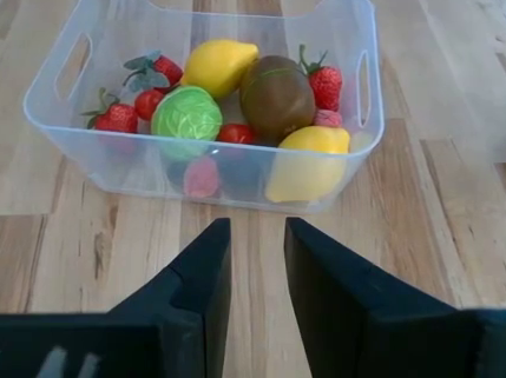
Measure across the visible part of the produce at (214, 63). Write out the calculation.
Physical span: about 4.3 cm
Endpoints: (191, 53), (242, 75)
Span in the image = sqrt((242 - 191)^2 + (75 - 53)^2) = 56 px
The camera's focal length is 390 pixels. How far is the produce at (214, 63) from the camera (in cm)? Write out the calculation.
Depth = focal length * physical span / span in the image = 390 * 4.3 / 56 = 29.9 cm
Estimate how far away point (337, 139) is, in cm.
24.7
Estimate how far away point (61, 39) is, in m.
0.248
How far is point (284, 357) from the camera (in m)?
0.213
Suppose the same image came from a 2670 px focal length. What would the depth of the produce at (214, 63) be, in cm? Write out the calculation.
Depth = focal length * physical span / span in the image = 2670 * 4.3 / 56 = 205.0 cm
